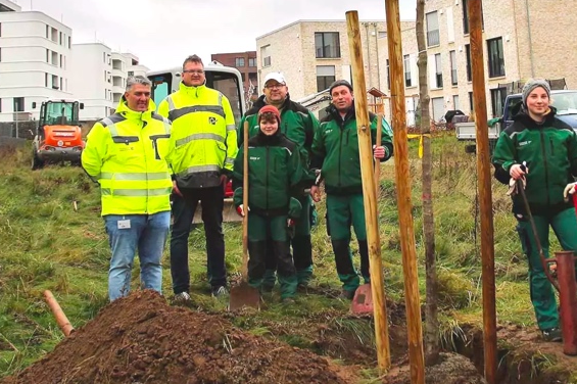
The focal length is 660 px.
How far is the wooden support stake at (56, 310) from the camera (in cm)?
487.5
